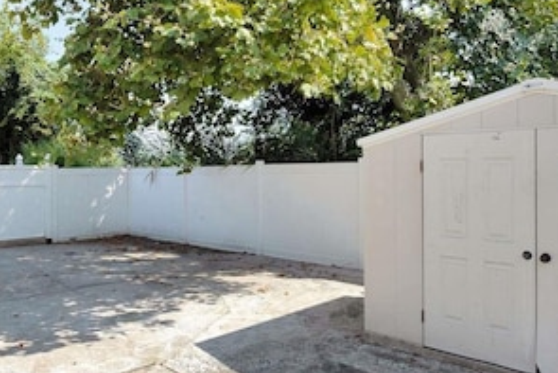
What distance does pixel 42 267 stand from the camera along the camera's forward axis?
917 centimetres

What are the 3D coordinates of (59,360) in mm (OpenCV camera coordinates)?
(-1928, 1524, 4745)

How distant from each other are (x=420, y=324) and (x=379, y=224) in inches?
39.0

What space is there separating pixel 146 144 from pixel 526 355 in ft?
41.0

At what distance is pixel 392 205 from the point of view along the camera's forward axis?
5.04 m

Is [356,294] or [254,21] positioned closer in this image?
[254,21]

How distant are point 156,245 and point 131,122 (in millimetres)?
5481

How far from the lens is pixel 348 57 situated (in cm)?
627

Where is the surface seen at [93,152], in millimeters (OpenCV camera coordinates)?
(-5030, -938, 14486)

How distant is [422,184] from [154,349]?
290 centimetres

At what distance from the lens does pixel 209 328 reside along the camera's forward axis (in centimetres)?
566

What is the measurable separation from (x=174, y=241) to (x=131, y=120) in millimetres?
5607

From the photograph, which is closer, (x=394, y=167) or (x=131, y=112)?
(x=394, y=167)

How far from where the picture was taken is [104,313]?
20.6 ft

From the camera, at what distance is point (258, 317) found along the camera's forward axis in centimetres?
604

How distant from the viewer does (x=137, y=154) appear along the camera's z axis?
50.3 feet

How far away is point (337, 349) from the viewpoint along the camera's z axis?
4.90m

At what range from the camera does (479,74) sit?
9.63 meters

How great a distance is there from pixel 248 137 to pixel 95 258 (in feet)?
12.9

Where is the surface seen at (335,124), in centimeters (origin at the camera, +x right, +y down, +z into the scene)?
(113, -125, 1057)
